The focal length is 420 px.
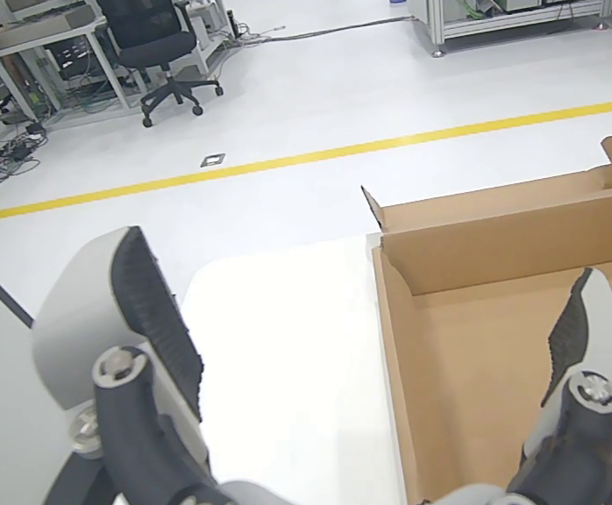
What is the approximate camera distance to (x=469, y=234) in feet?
1.201

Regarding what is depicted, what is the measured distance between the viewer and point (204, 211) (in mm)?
1981

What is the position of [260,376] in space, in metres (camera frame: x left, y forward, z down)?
(0.040, 0.381, 0.110)

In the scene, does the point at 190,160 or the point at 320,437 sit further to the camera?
the point at 190,160

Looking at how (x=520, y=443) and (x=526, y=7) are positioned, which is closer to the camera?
(x=520, y=443)

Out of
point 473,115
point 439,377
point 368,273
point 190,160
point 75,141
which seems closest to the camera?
point 439,377

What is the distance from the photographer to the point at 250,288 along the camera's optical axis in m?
0.469

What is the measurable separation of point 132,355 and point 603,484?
88 mm

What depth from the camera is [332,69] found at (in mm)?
2975

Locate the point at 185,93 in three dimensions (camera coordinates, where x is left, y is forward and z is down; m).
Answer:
(0.842, 3.018, -1.115)

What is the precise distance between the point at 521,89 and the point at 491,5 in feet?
3.180

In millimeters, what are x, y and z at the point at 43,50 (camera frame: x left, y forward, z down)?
(2097, 3480, -1612)

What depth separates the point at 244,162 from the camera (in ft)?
7.368

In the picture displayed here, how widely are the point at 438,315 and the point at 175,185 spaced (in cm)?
206.3

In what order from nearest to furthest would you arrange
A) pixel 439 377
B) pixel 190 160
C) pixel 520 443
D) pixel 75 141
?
pixel 520 443, pixel 439 377, pixel 190 160, pixel 75 141

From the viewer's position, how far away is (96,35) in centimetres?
310.1

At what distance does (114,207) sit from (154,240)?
18.52 inches

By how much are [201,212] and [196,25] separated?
2189 millimetres

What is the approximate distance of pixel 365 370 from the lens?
0.359 meters

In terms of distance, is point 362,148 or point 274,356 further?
point 362,148

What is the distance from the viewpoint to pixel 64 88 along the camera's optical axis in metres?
3.806

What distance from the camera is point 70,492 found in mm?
79

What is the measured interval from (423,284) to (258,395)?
0.178 m
